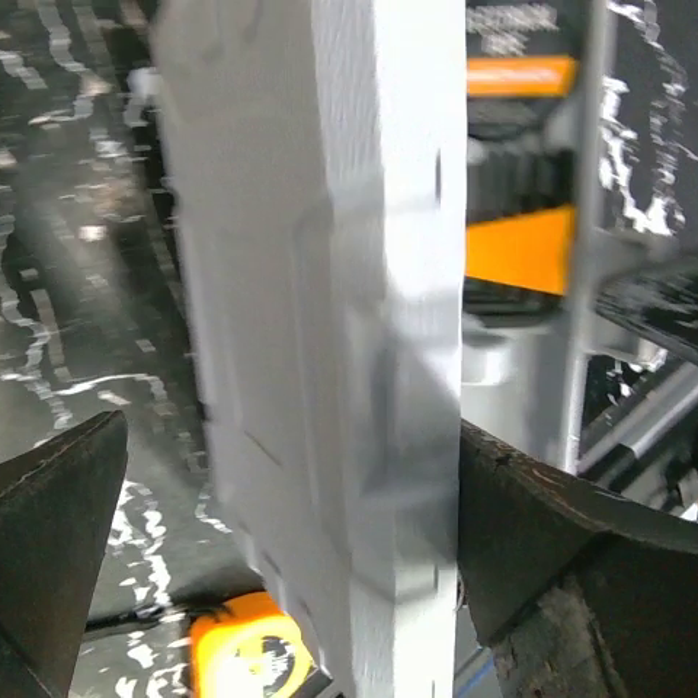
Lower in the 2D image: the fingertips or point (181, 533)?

Point (181, 533).

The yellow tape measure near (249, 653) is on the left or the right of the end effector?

Left.

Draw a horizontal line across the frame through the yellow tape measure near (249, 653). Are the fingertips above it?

Yes.

